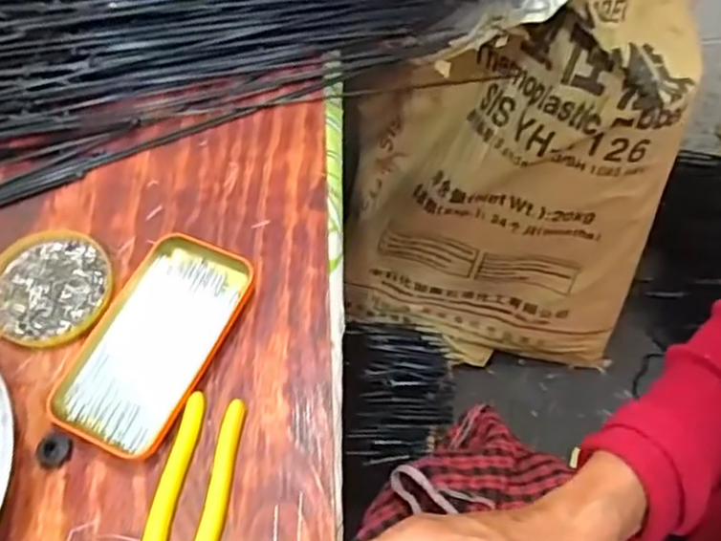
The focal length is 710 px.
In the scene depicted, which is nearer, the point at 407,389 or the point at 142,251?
the point at 142,251

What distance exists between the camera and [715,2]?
3.447 feet

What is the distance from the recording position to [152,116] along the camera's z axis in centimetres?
56.1

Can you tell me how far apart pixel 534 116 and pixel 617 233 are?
239 mm

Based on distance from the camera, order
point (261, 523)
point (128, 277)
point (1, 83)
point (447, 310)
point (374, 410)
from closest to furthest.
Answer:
point (261, 523) < point (128, 277) < point (1, 83) < point (374, 410) < point (447, 310)

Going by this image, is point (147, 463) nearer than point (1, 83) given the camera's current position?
Yes

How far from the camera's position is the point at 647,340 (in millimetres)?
1315

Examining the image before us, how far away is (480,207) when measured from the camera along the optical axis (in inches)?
39.26

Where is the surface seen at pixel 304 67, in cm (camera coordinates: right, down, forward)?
(-4.6, -16.6, 58.3)

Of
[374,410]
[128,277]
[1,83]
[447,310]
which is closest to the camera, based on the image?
[128,277]

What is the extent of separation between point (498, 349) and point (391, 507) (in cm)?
66.5

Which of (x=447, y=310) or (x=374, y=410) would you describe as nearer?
(x=374, y=410)

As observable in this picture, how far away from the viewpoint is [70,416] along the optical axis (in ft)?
1.439

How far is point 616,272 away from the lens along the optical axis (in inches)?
42.44

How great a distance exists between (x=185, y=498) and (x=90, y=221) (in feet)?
0.703

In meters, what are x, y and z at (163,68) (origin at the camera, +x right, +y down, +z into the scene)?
(-0.159, -0.162, 0.572)

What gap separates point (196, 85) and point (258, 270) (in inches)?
7.00

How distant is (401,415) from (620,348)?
0.479 metres

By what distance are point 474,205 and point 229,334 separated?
59.0cm

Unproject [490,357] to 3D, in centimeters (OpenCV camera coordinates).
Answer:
(23.0, 15.3, 126.3)

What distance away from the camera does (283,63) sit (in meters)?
0.586

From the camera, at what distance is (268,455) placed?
0.432 meters

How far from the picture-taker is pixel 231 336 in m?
0.475
